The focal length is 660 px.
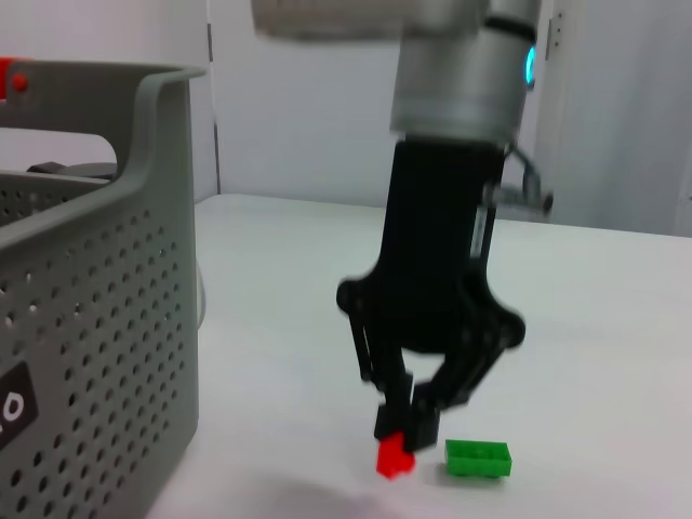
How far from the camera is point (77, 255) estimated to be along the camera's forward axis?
0.23 metres

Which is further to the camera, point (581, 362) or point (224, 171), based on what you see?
point (224, 171)

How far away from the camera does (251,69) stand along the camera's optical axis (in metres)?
0.78

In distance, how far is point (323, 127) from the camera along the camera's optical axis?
2.585ft

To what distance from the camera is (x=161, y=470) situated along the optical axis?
0.31 metres

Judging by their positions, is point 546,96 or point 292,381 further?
point 546,96

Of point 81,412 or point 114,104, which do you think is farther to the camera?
point 114,104

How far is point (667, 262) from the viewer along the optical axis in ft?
2.05

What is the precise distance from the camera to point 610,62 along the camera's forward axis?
27.57 inches

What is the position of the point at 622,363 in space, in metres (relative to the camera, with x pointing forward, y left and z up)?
(0.441, -0.188, -0.067)

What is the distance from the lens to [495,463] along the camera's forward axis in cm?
32.7

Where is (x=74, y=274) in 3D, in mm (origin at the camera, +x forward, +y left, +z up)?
(226, 90, -4)

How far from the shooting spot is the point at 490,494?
1.044 feet

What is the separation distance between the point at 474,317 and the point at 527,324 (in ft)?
0.79

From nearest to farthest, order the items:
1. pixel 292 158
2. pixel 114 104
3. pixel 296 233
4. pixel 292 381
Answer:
pixel 114 104, pixel 292 381, pixel 296 233, pixel 292 158

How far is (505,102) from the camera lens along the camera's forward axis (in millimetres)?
250

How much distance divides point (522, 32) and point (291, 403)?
240 mm

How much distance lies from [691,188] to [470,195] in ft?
1.92

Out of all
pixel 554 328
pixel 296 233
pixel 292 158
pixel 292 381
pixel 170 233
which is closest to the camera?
pixel 170 233

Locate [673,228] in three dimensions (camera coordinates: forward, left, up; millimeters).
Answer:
(746, -374, 39)

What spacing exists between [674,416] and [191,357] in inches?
10.84

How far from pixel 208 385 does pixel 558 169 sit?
50.5cm

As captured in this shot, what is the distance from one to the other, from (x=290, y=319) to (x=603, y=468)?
241mm
